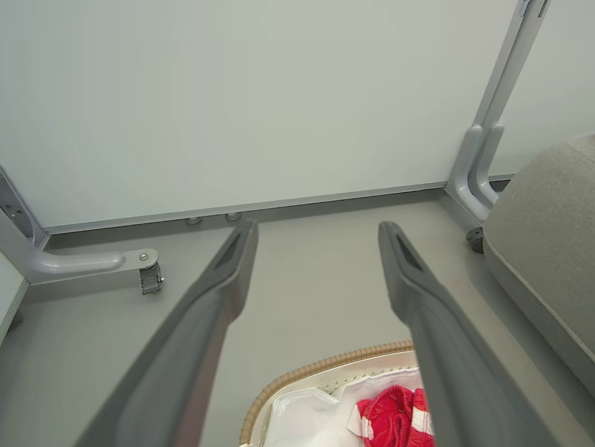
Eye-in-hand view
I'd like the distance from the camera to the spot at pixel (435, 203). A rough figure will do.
about 89cm
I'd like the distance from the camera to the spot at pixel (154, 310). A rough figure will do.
about 61cm
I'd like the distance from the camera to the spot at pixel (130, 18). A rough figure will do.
about 47cm
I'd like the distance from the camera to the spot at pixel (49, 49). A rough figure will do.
about 47cm
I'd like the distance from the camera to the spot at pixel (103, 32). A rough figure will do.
about 47cm
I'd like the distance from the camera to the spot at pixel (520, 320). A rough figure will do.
about 58cm
